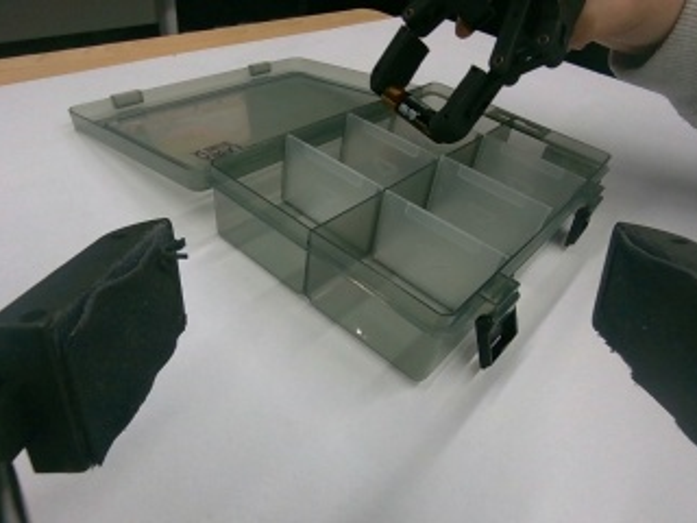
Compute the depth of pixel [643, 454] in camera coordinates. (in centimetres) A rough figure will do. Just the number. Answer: 18
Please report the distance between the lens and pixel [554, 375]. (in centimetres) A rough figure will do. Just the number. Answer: 20
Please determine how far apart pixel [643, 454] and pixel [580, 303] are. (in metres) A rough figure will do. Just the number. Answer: 0.08
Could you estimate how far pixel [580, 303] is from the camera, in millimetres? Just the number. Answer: 242
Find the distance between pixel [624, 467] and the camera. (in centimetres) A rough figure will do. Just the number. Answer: 17
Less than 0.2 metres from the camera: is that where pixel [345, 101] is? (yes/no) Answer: no
